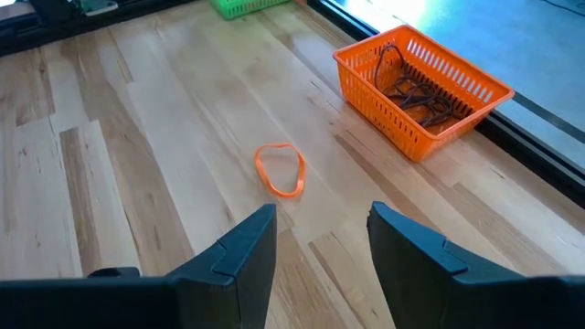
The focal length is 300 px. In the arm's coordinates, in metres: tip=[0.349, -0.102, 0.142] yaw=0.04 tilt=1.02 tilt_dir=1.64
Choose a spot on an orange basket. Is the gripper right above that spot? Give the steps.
Orange basket: at (422, 84)
Spot straight below the gripper: (321, 308)
Error right in the picture ≈ 0.133 m
Error up in the picture ≈ 0.246 m
Picture right, in the arm's axes = (cos(yaw), sin(yaw)) = (cos(0.04), sin(0.04)) = (0.999, 0.040)
Picture up, in the arm's axes = (-sin(yaw), cos(yaw)) = (-0.040, 0.999)
Move = error right × picture right + error up × picture up = 0.133 × (0.999, 0.040) + 0.246 × (-0.040, 0.999) = (0.123, 0.251) m
Target = tip + move = (0.349, -0.102) + (0.123, 0.251) = (0.472, 0.149) m
Distance to move = √(0.123² + 0.251²) = 0.280 m
Lined up (within 0.02 m)? 0.280 ≥ 0.02, so no
